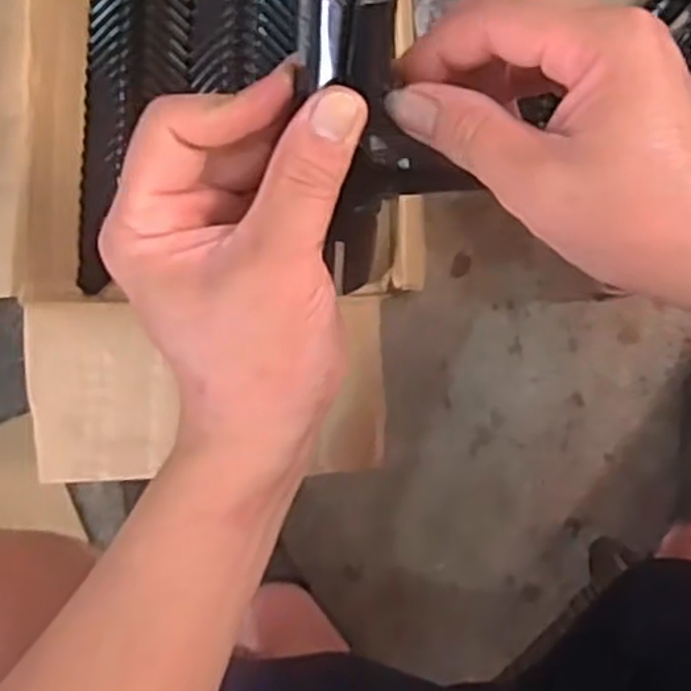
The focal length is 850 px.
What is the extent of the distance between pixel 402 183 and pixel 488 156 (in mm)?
52

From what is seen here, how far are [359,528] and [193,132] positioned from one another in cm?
55.8

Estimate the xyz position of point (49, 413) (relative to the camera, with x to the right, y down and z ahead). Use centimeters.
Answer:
(-21.5, 4.3, 69.7)

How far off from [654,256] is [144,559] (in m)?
0.204

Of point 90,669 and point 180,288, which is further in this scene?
point 90,669

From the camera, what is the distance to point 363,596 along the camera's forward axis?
801 millimetres

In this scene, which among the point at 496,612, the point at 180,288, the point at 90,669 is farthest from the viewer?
the point at 496,612

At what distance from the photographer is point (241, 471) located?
314 mm

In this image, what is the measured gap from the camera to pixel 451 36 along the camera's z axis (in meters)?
0.280

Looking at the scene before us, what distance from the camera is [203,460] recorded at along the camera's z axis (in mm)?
318

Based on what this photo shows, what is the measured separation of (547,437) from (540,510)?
65 mm

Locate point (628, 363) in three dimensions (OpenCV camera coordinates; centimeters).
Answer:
(25.8, 1.6, 75.7)

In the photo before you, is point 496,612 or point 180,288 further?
point 496,612

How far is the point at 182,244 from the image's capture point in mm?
298

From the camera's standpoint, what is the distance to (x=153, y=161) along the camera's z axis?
292mm

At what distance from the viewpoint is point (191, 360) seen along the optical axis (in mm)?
306

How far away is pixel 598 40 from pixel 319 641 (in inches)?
22.87

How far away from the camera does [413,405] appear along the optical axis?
781 millimetres

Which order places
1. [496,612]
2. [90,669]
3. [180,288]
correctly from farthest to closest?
[496,612], [90,669], [180,288]

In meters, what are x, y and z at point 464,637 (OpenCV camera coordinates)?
(0.110, 0.247, 0.792)

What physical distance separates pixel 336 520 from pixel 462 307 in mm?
213

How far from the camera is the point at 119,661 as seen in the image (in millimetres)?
327
